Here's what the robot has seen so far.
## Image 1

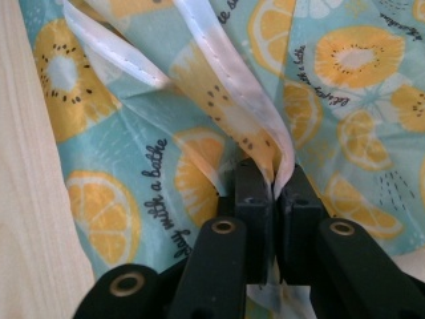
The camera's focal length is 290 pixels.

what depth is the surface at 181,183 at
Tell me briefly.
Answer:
Somewhere near 8.9cm.
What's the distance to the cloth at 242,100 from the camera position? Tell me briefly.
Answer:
9.6cm, roughly.
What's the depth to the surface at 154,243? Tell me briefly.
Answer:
Roughly 8.2cm.
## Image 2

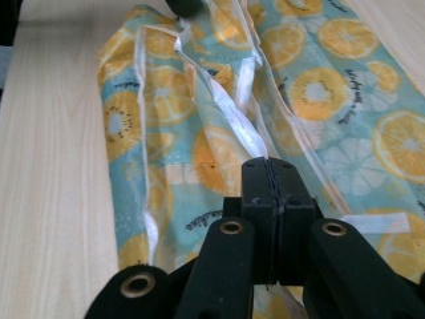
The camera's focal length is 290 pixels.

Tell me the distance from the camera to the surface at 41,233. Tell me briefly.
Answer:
Estimated at 21.1cm.
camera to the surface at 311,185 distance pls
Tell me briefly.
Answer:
It's roughly 18.7cm from the lens.
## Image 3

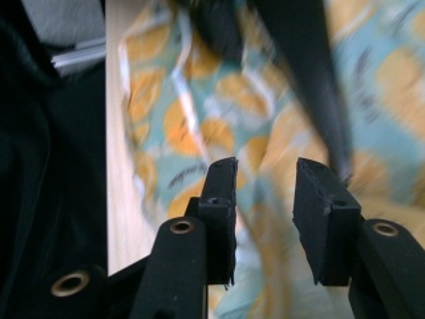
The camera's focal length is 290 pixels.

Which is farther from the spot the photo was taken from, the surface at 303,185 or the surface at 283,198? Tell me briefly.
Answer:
Looks like the surface at 283,198.
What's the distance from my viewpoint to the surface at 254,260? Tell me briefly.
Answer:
Approximately 15.7cm.
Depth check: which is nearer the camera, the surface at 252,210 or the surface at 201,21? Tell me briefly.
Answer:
The surface at 252,210 is in front.
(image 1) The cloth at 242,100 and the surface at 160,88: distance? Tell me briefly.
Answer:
They're about 2.7cm apart.
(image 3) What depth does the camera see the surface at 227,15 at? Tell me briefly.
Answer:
Depth: 20.2cm.
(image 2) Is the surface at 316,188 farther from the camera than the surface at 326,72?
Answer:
nope
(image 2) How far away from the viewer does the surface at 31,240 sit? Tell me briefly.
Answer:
21.0cm from the camera.
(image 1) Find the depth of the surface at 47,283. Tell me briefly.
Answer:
It's 14.0cm away.
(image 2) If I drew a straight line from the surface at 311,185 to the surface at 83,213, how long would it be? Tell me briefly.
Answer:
I'd say 16.1cm.
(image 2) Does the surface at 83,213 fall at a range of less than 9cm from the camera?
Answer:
nope
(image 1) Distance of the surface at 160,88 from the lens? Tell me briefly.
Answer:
About 9.3cm from the camera.
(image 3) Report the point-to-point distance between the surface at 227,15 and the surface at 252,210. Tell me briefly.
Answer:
They're about 13.6cm apart.
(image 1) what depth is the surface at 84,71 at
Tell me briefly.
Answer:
I'd say 9.3cm.
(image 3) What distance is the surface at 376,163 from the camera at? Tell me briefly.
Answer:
It's 16.4cm away.
